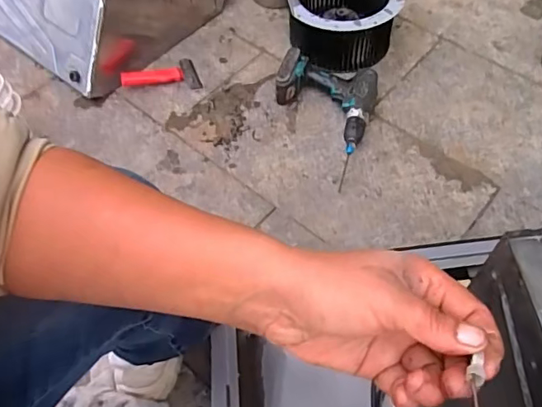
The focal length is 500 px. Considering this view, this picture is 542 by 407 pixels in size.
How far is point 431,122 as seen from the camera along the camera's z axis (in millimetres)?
1033

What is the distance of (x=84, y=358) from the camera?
424 mm

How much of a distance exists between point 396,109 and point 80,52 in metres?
0.664

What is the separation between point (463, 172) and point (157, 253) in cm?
81.1

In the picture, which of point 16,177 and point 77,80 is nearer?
point 16,177

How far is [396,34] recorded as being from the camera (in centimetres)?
117.6

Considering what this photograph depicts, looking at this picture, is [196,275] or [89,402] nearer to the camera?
[196,275]

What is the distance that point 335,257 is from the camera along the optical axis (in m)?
0.266

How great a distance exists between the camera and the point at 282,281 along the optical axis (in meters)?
0.262

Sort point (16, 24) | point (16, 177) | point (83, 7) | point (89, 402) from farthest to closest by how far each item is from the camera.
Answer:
point (16, 24) → point (83, 7) → point (89, 402) → point (16, 177)

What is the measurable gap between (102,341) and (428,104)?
864 millimetres

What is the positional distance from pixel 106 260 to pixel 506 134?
3.082 ft

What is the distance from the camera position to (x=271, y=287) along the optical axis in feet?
0.872

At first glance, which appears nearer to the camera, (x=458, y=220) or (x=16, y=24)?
(x=458, y=220)

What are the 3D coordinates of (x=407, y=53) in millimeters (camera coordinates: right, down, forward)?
(322, -353, 1144)

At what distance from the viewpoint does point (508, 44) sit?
1.157 meters

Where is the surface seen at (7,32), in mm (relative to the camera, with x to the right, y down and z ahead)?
(-605, -395, 1193)

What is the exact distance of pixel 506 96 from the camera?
3.490 ft

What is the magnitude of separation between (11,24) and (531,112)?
117.4 cm

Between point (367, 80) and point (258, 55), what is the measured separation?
274 mm

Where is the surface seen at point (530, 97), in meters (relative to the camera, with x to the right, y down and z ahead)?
(0.576, -0.236, 1.062)

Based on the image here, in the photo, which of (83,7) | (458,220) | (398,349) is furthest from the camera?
(83,7)

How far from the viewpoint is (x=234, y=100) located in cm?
107.9
